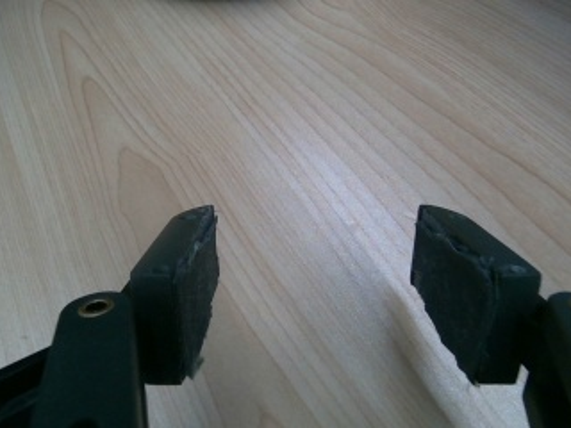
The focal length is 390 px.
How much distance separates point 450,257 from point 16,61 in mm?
256

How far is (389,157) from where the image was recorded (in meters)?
0.155

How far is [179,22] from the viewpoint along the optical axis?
0.215m

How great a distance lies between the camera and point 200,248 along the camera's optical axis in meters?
0.080

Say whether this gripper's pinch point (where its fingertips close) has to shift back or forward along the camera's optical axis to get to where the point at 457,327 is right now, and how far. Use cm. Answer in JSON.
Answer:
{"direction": "back", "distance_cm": 3.6}

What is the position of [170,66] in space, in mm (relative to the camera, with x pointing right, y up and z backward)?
(-59, 76, -199)

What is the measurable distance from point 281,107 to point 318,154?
0.103 ft

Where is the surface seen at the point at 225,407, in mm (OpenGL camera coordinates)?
(-19, -61, -122)

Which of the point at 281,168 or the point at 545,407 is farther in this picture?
the point at 281,168

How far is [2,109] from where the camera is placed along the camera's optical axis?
0.669 ft

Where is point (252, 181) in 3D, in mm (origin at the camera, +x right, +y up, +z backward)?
(-14, 14, -159)

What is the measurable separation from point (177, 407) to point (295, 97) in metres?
0.133

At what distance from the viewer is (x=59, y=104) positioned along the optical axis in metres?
0.199

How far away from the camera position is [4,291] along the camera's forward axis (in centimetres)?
15.3

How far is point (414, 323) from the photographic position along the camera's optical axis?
0.125 metres

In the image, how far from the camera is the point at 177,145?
17.4cm

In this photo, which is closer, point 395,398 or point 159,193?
point 395,398

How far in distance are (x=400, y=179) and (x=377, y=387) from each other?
75 mm

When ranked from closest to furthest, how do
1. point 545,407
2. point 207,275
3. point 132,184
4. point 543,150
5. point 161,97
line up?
point 545,407 < point 207,275 < point 543,150 < point 132,184 < point 161,97

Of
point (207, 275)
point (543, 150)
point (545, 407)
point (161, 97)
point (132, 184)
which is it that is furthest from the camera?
point (161, 97)

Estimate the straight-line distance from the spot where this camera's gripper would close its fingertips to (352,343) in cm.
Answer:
4.0

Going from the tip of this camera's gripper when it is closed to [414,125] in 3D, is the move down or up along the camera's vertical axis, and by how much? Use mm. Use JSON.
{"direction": "up", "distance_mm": 43}

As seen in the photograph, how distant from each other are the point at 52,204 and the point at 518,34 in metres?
0.221

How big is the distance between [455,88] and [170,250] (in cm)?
14.5

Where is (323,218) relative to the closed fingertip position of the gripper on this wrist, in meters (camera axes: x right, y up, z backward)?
(0.006, 0.005, -0.034)

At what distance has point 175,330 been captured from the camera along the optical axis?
7.0 cm
